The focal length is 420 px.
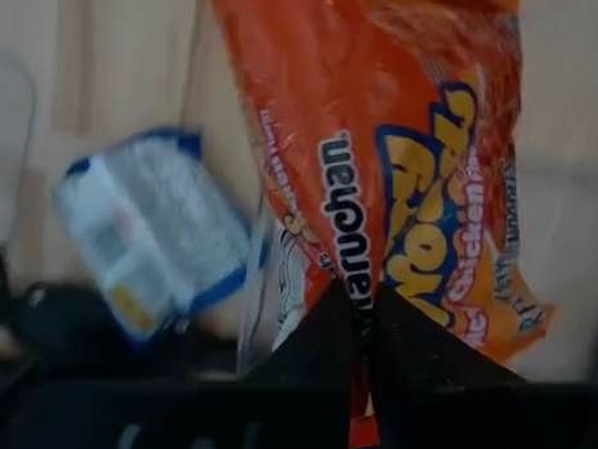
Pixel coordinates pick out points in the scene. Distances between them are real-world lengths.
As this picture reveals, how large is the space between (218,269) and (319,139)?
21.5 centimetres

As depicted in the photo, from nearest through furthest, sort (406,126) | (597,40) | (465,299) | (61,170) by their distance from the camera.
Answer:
1. (406,126)
2. (465,299)
3. (597,40)
4. (61,170)

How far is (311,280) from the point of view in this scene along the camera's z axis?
0.344 feet

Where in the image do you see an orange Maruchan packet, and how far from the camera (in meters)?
(391, 133), 0.101 meters

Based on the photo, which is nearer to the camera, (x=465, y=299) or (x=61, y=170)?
(x=465, y=299)

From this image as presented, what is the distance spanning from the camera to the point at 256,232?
11.96 inches

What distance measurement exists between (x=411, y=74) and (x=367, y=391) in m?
0.07

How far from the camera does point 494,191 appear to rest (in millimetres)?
120

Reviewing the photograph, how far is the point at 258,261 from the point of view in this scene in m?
0.31

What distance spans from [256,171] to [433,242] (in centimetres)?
20.3

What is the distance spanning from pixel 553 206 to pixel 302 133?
0.26 metres

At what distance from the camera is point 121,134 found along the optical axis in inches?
11.98

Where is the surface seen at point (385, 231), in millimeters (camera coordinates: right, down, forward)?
(21, 2, 102)

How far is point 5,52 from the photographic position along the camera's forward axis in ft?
0.98

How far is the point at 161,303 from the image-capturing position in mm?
296

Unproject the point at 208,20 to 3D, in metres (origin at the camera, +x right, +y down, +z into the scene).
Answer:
(-0.060, -0.135, 0.282)

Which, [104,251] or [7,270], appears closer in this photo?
[104,251]

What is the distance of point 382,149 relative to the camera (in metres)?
0.10
